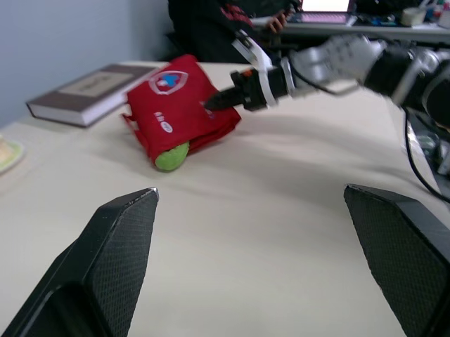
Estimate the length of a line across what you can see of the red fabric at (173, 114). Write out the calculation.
Actual size: about 15.0 cm
Edge pixels: (137, 137), (214, 88)
Size in pixels = sqrt((214 - 137)^2 + (137 - 88)^2) = 91 px
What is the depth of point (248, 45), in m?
0.400
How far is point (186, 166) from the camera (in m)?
0.403
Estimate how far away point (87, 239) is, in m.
0.064
